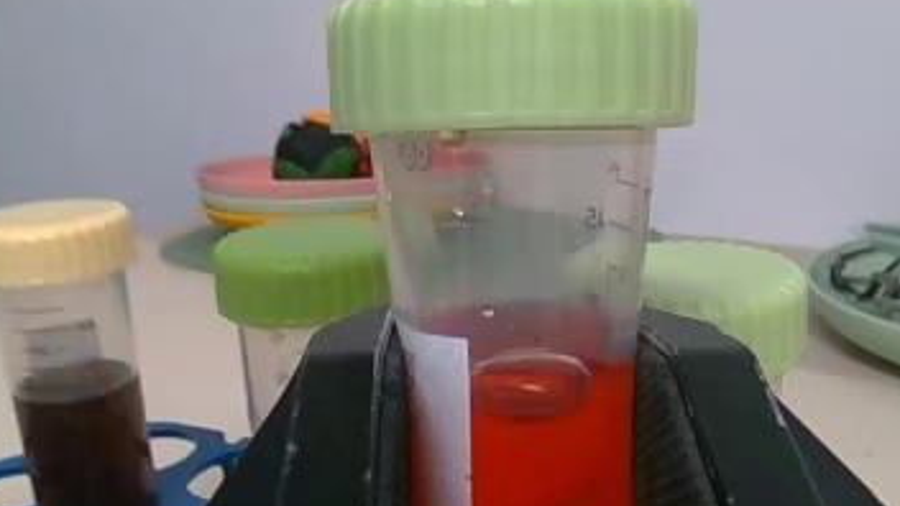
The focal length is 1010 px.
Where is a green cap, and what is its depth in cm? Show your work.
Pixel: (479, 52)
Opposite edges: (329, 58), (697, 48)
Apparent size = sqrt((697 - 329)^2 + (58 - 48)^2) = 368 px
True size: about 3.0 cm
Distance = focal length * true size / apparent size = 1010 * 3.0 / 368 = 8.2 cm
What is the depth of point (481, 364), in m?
0.085
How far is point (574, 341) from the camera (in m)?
0.085
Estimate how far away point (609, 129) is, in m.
0.081
